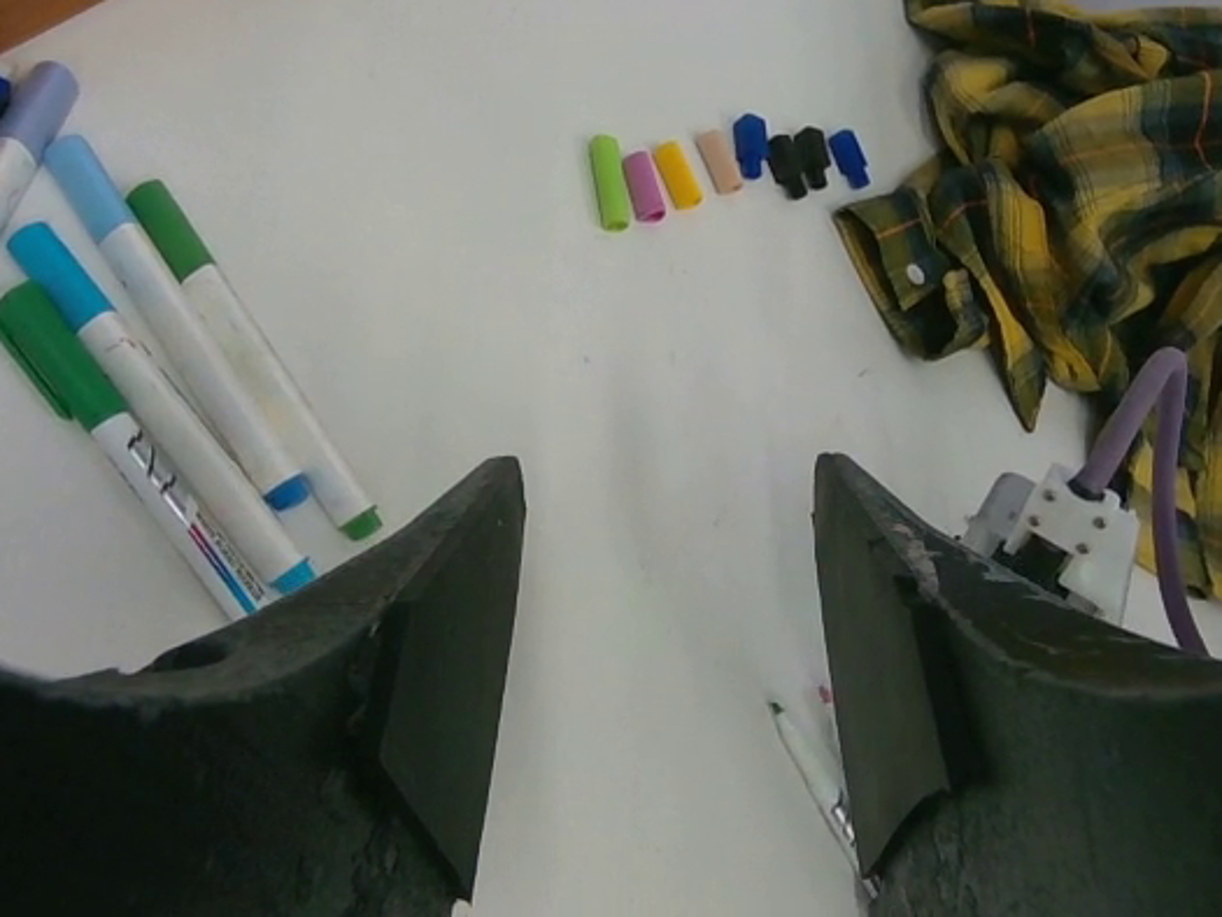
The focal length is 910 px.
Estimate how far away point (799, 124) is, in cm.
50.4
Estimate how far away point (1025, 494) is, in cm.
27.3
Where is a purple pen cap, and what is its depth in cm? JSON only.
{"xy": [43, 101], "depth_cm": 25.3}
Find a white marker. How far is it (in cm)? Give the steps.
Position in the image: (229, 406)
Endpoints: (56, 141), (293, 506)
Size in pixels = √((293 - 56)² + (506 - 141)²) = 435 px
Actual size ≈ 12.3 cm
Depth = focal length × actual size / size in pixels = 910 × 12.3 / 435 = 25.7 cm
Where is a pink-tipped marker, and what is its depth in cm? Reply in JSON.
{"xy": [643, 178], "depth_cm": 40.0}
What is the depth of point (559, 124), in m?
0.39
